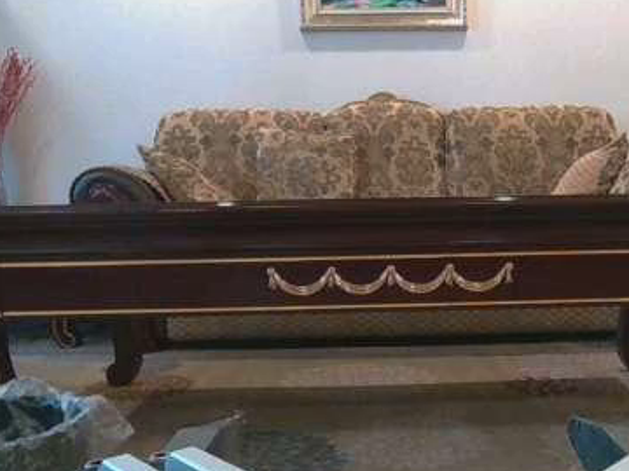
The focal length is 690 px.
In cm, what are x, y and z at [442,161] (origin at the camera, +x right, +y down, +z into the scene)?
(57.0, -32.8, 302.2)

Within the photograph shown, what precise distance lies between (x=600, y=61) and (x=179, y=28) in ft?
6.637

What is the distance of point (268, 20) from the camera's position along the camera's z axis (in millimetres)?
3335

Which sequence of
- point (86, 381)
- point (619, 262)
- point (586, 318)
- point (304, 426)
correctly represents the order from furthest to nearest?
point (586, 318) > point (86, 381) > point (304, 426) > point (619, 262)

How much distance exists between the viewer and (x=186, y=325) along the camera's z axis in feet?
7.992

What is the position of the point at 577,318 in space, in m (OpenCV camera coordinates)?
(0.929, 0.293, 2.340)

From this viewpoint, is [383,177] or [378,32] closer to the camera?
[383,177]

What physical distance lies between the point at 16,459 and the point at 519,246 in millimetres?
885

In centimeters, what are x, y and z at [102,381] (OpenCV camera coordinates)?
(-61.9, 42.9, 203.9)

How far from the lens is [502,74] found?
327.4 centimetres

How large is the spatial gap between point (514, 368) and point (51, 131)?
2.482 meters

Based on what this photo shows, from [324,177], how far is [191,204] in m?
1.636

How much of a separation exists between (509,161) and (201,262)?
1.994 metres

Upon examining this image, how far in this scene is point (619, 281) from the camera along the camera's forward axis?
4.042 ft

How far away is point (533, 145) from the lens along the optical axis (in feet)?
9.637

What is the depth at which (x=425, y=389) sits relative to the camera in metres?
1.819

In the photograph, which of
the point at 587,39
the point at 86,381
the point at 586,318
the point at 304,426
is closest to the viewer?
the point at 304,426

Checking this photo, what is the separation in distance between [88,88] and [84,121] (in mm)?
158

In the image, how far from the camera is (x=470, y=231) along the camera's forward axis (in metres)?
1.242

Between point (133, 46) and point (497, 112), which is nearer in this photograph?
point (497, 112)

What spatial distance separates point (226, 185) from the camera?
2995 mm

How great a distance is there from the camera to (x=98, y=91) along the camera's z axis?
11.127ft

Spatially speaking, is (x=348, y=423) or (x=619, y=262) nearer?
(x=619, y=262)
